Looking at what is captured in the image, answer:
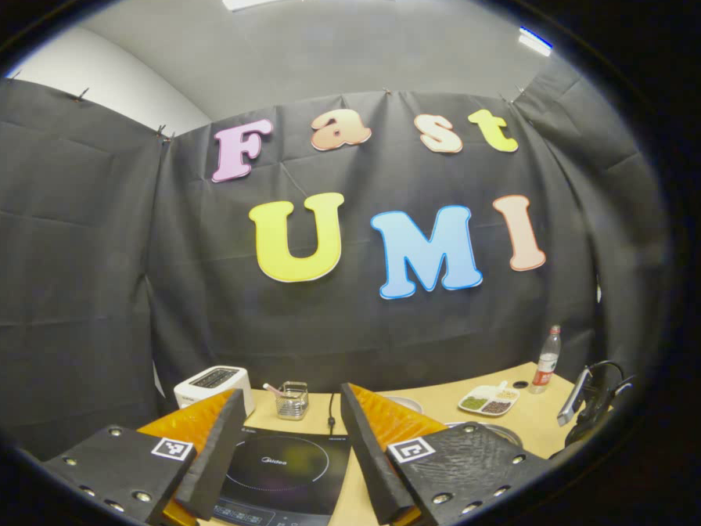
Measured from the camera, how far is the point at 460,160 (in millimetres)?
855

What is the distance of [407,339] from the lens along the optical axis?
0.820 meters

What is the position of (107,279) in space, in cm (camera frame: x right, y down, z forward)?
(-89.8, 7.2, 60.4)

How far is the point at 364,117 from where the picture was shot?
0.901 m

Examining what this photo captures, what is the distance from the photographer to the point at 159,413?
64.1cm

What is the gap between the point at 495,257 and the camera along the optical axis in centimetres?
82.5

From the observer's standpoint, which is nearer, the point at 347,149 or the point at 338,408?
the point at 338,408

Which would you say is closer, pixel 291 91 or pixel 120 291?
pixel 120 291

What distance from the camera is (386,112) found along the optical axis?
898 millimetres

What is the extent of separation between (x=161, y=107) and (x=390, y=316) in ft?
7.892

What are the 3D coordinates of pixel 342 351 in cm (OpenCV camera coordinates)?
(-1.8, 35.0, 82.3)

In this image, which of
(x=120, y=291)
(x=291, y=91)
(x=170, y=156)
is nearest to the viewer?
(x=120, y=291)

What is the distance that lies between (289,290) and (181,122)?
209.4 cm

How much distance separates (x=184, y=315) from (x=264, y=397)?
502 millimetres

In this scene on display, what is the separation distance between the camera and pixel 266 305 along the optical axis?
83.5 cm

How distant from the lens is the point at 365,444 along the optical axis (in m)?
0.082

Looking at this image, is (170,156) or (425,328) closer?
(425,328)

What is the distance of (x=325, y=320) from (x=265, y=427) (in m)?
0.446

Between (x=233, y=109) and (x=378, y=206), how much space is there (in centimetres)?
236.4

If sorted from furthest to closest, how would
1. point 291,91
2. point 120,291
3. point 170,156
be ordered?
1. point 291,91
2. point 170,156
3. point 120,291

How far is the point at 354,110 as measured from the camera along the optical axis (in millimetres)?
924

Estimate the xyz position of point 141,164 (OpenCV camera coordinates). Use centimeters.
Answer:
(-102.1, -59.3, 84.1)

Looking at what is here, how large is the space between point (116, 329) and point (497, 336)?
144.7cm
